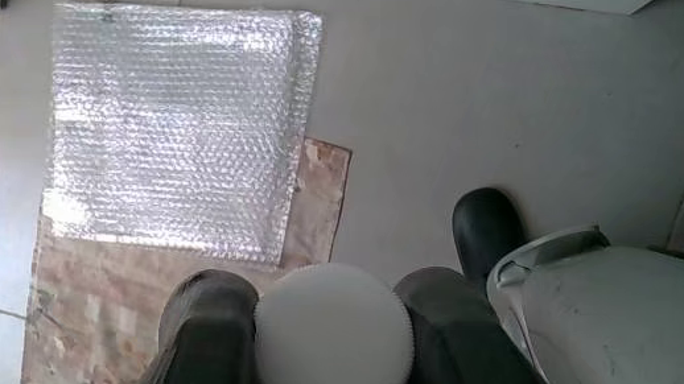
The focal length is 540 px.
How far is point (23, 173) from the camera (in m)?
0.699
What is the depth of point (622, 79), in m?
0.547
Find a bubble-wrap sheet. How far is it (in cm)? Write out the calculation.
Location: (181, 102)
Opposite edges: (53, 109), (301, 140)
Span in pixels = √((301 − 53)² + (140 − 109)²) = 250 px
Physical span ≈ 31.4 cm
Distance from the camera = focal length × physical span / span in pixels = 540 × 31.4 / 250 = 67.8 cm
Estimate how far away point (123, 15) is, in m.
0.618
